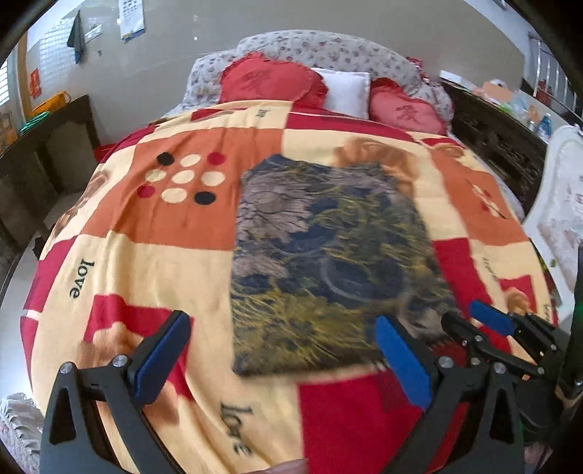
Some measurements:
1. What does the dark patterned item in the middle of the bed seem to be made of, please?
It seems to be made of soft woven fabric.
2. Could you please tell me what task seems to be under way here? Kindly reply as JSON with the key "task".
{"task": "handling or folding a piece of dark patterned cloth laid out on a bed"}
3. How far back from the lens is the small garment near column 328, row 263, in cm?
19.8 centimetres
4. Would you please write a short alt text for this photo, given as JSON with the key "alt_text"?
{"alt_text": "Black gripper arms with blue pads reach over a bed with a colourful patterned cover, red and white pillows and a floral headboard."}
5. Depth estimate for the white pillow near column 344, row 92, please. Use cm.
68.2 centimetres
